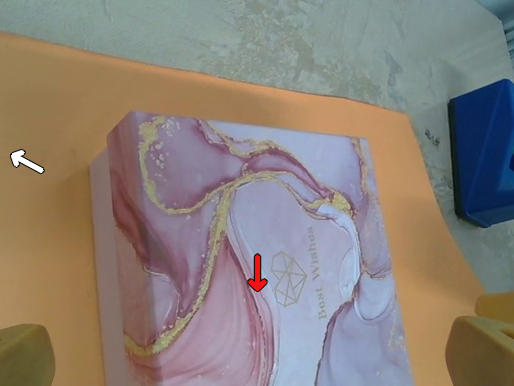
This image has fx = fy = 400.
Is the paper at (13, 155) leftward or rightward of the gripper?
left
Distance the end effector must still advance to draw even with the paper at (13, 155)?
0.108 m
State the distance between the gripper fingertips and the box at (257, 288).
0.079 m
